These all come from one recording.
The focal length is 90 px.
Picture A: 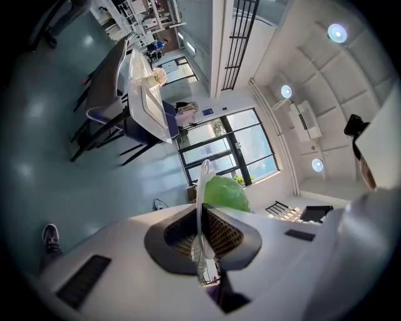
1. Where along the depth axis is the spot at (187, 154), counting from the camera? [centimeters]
The camera is 426 cm from the spot at (187, 154).
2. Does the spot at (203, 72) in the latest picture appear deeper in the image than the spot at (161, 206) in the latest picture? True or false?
true
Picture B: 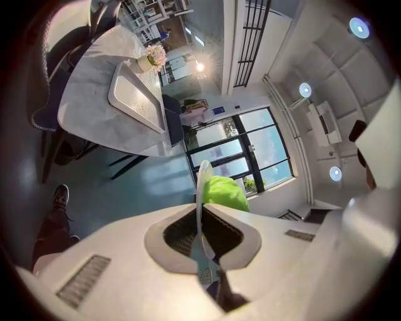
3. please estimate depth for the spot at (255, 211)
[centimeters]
Its depth is about 314 cm.
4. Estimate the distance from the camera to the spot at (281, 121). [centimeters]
Estimated at 329 cm.
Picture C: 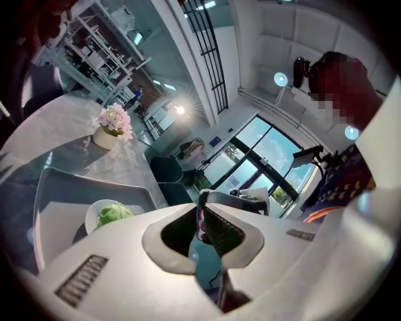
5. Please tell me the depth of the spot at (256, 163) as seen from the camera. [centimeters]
I'd say 328 cm.
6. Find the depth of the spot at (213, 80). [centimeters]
It's about 272 cm away.
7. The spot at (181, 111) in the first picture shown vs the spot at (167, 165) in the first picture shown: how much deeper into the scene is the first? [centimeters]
by 100 cm
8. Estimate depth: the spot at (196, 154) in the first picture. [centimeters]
It's about 425 cm away.
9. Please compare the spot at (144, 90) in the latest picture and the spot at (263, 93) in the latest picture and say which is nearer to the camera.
The nearer one is the spot at (263, 93) in the latest picture.
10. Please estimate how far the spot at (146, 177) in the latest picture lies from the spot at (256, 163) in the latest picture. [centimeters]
The distance is about 368 cm.
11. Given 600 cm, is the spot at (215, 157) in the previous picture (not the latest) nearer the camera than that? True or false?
true
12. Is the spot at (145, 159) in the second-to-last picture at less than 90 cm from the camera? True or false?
false
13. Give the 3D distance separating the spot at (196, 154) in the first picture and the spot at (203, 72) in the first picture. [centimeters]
Around 433 cm.
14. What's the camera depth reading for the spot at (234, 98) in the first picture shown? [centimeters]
The depth is 405 cm.
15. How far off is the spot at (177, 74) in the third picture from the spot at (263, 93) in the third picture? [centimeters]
About 403 cm, straight-line.
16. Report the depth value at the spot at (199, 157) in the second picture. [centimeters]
The depth is 393 cm.
